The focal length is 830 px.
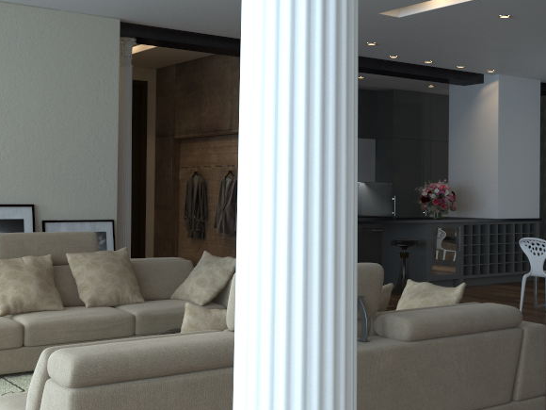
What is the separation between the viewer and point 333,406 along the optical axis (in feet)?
3.72

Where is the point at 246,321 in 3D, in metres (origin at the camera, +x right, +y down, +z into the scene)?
(-0.04, 0.16, 1.15)

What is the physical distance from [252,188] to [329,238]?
125 mm

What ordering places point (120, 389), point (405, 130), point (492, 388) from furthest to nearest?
point (405, 130) > point (492, 388) > point (120, 389)

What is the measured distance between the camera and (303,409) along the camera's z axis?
112 cm

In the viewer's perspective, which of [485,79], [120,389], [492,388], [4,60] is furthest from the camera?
[485,79]

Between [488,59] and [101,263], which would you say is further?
[488,59]

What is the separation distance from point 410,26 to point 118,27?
2.96 meters

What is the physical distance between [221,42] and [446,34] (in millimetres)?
2528

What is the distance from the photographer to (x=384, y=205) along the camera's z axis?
13.7 metres

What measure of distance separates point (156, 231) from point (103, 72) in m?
3.85

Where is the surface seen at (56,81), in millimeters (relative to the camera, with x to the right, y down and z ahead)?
(-2050, -1180, 8173)

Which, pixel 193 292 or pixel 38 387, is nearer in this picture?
pixel 38 387

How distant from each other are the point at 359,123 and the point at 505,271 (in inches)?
137

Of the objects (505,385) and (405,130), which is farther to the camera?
(405,130)

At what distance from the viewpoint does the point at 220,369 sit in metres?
3.28

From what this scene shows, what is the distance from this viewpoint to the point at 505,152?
11.7 metres

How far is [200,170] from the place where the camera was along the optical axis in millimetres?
11045

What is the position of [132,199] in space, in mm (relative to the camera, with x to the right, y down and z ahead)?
(-1944, -83, 11865)

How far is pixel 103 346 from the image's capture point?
316 centimetres

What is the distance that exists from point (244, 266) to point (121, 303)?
562cm

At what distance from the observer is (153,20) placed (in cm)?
853

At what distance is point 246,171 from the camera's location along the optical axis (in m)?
1.16
